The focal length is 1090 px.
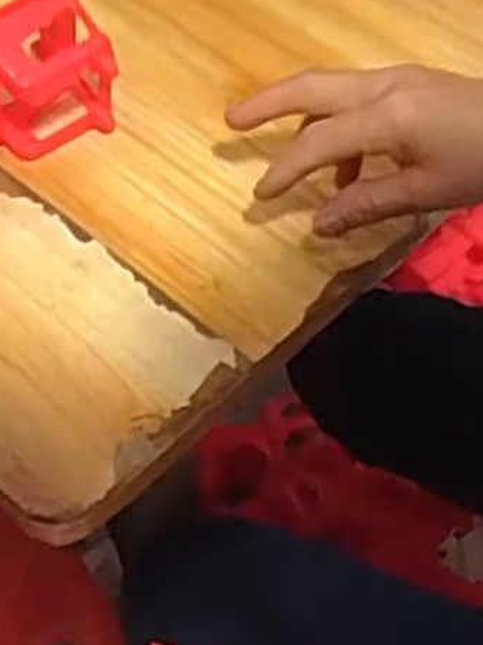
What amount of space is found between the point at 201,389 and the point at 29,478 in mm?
93

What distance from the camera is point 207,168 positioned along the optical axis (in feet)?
2.040

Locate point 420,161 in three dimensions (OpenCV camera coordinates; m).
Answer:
(0.079, -0.071, 0.505)

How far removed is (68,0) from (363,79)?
0.175 m

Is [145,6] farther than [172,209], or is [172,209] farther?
[145,6]

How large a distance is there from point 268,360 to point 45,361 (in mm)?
110

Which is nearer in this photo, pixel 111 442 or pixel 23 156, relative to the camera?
pixel 111 442

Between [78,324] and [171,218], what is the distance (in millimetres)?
85

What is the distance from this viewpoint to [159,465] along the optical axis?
0.513 m

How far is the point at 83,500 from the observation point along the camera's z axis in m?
0.489

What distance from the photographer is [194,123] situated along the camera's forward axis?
2.091ft

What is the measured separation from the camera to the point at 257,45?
0.677 meters

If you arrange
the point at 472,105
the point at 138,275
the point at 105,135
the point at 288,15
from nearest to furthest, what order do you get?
the point at 472,105 < the point at 138,275 < the point at 105,135 < the point at 288,15

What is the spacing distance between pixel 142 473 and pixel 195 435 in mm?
34

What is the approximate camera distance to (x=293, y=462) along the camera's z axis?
3.375ft

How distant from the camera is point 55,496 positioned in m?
0.488

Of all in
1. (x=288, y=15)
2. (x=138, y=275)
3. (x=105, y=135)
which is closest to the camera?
(x=138, y=275)

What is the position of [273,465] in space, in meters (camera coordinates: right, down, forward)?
(0.030, 0.136, 1.039)

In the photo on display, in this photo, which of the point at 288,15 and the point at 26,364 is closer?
the point at 26,364

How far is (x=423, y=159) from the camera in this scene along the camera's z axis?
0.504 meters

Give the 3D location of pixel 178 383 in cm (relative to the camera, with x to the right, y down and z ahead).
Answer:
(-3.1, 3.0, 52.9)

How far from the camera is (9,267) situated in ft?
1.882

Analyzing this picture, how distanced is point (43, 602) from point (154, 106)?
33.9cm
